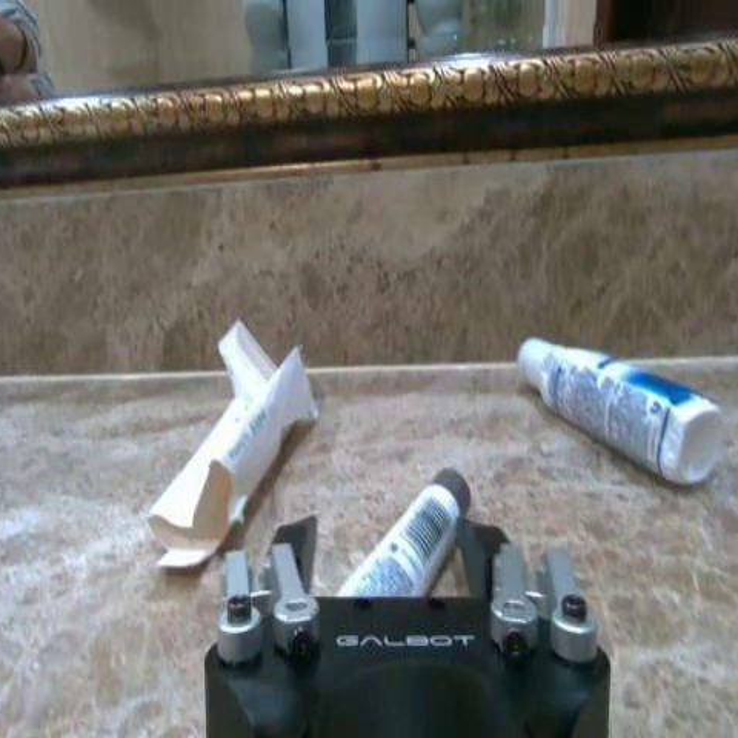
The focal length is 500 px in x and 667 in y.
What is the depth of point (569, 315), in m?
0.406
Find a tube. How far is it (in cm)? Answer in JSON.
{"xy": [646, 415], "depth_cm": 26.4}
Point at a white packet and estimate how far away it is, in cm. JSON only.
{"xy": [202, 503], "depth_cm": 22.9}
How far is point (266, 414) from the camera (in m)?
0.280
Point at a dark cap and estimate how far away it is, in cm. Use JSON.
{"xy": [448, 477], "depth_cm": 24.5}
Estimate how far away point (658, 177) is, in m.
0.376
